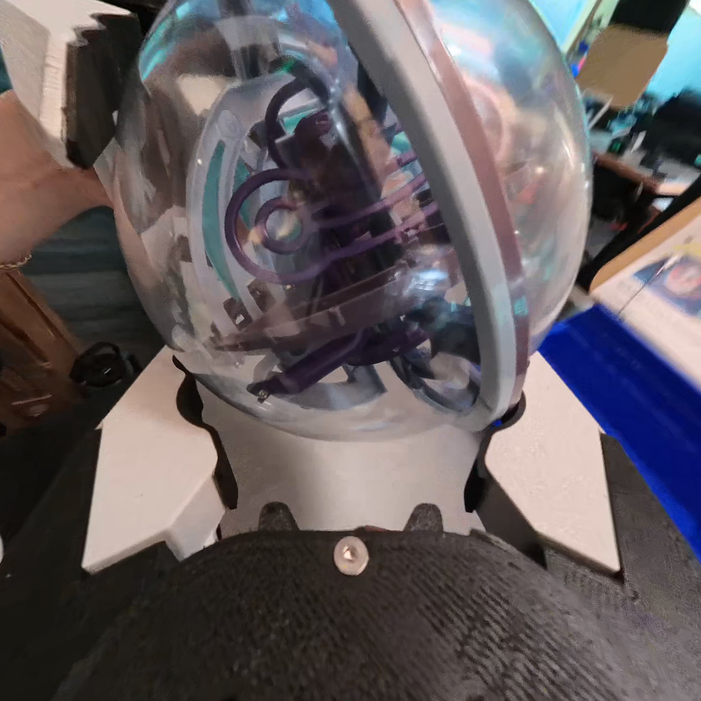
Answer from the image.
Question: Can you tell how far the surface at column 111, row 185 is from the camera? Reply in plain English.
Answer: The distance from the camera to the surface at column 111, row 185 comes out to 9.6 centimetres.

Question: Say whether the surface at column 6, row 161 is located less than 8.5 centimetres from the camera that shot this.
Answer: No

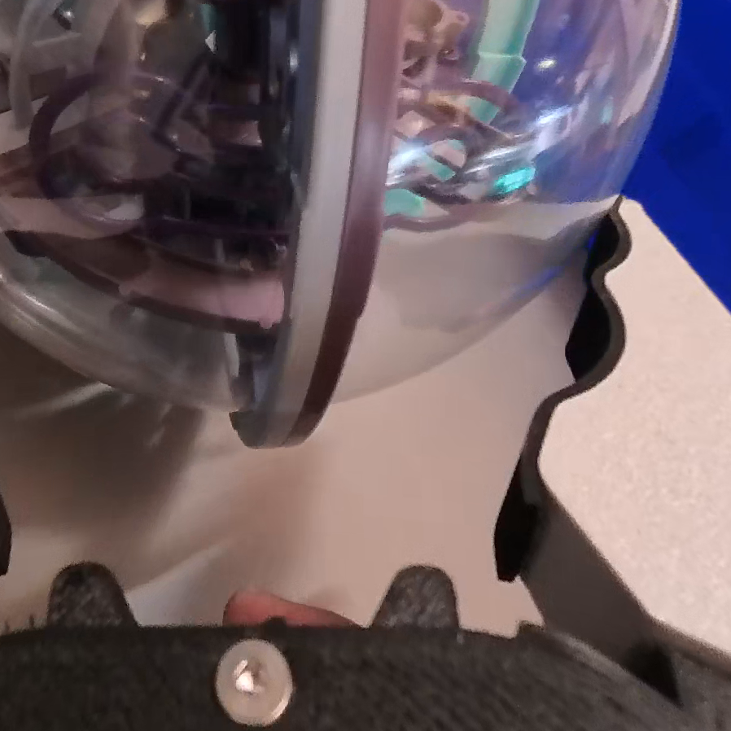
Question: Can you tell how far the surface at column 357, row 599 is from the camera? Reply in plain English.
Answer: The distance from the camera to the surface at column 357, row 599 comes out to 19.6 centimetres.

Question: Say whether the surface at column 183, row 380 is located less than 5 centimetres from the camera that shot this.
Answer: No

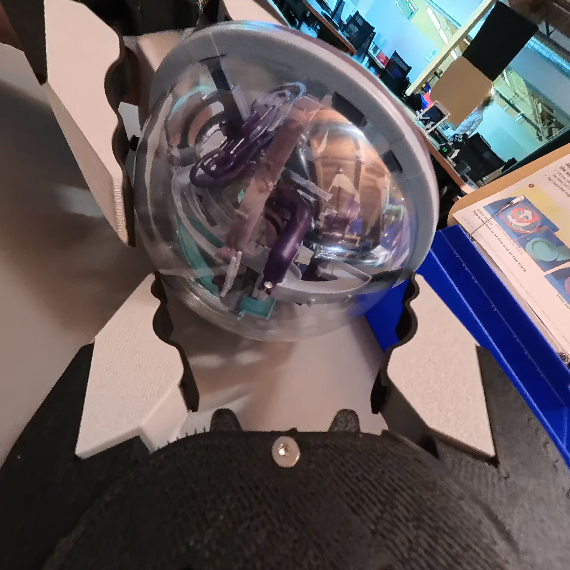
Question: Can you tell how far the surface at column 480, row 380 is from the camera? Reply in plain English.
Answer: The distance from the camera to the surface at column 480, row 380 comes out to 6.8 centimetres.

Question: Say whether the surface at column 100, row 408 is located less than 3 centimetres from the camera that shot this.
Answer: No

